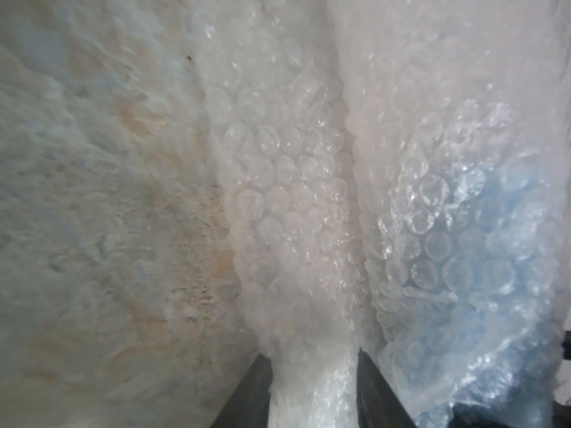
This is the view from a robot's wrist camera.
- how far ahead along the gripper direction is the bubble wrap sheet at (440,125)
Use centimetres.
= 1.5
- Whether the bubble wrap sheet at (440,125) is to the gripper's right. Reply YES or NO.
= YES
